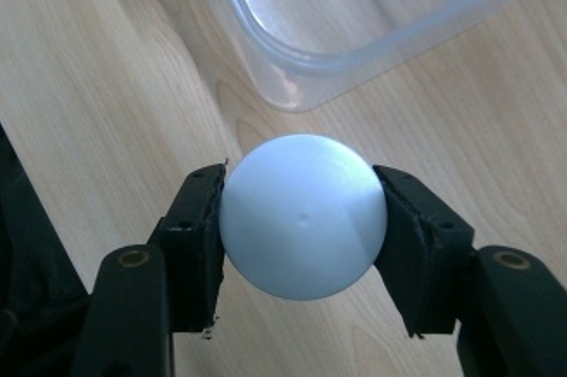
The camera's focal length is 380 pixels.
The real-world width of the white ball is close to 3.9 centimetres.
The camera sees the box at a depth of 24.8 centimetres.
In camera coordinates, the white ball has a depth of 8.5 centimetres.
